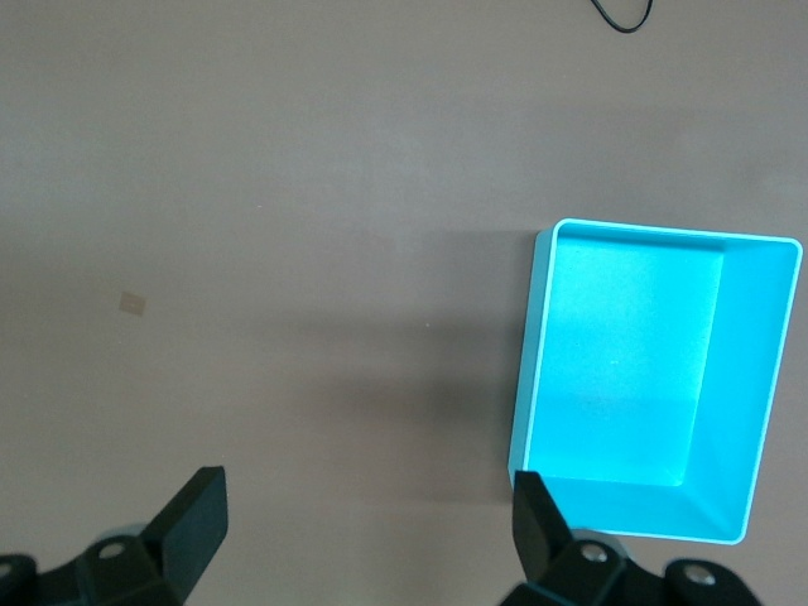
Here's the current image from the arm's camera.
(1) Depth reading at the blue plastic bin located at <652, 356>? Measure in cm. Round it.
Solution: About 58 centimeters.
